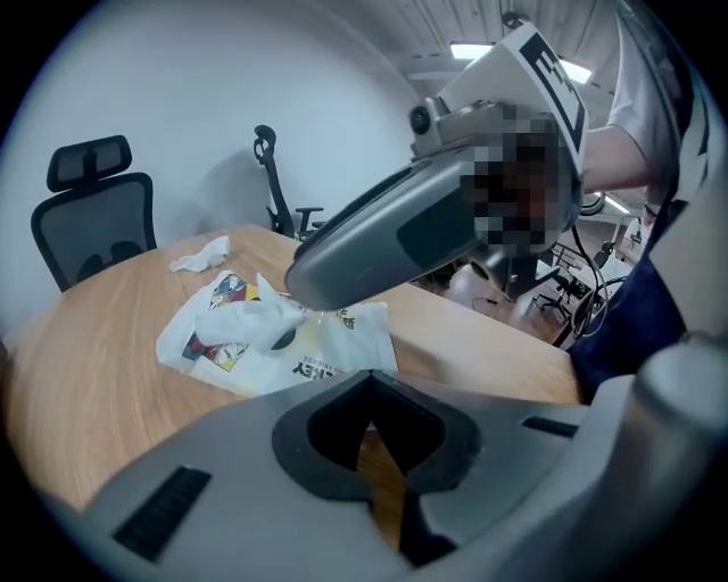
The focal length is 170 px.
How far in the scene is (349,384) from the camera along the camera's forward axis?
0.069 m

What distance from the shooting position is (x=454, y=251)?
6.8 cm

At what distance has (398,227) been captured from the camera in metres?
0.066

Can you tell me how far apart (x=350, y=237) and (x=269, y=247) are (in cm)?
32.5

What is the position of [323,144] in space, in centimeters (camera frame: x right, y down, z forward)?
(-39.3, -133.6, 129.2)

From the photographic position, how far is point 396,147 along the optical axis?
2122 mm

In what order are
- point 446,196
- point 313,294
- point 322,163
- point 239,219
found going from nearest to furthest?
1. point 446,196
2. point 313,294
3. point 239,219
4. point 322,163

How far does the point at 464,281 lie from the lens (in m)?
2.437

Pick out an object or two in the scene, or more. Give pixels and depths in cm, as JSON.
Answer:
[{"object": "pack", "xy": [242, 355], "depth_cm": 8.1}]

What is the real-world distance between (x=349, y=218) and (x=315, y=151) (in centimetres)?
175.7

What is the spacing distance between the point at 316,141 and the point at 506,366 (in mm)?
1865

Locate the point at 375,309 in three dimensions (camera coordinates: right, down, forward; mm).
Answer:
(10, 21, 171)

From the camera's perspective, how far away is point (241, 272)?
22.4 centimetres

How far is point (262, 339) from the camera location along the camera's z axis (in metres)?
0.088

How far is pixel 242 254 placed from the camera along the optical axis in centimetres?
28.3

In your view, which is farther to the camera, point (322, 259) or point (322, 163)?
point (322, 163)
